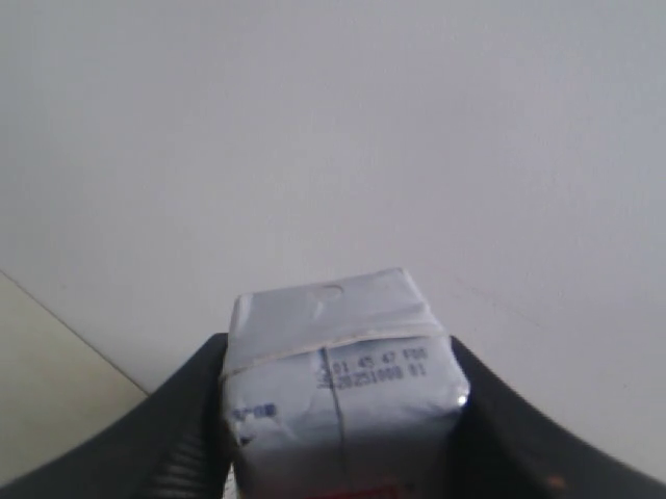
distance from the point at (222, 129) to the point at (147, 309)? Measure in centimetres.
16.0 centimetres.

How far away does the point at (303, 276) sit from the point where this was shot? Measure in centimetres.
31.9 centimetres.

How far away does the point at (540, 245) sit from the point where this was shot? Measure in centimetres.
24.9 centimetres.

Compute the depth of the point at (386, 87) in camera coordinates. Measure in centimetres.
26.6 centimetres.

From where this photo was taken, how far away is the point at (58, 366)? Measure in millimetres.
412 millimetres.

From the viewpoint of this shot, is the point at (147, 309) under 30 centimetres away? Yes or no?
No.

